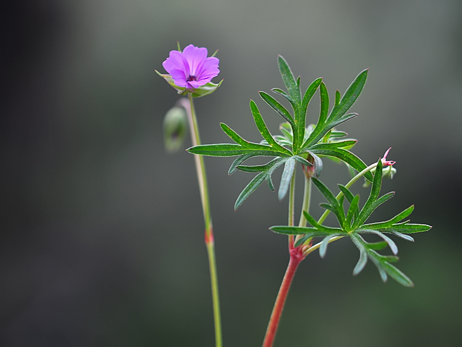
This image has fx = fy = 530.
Before I do anything, I need to know how wide the purple flower is. (Unit: inches) Number only.
=> 0.5
Longest visible extent of the green stem at (337, 198) (inches)? Number only.
=> 0.9
What depth does the camera see the green stem at (337, 198) at (inches)? Number only.
=> 4.2
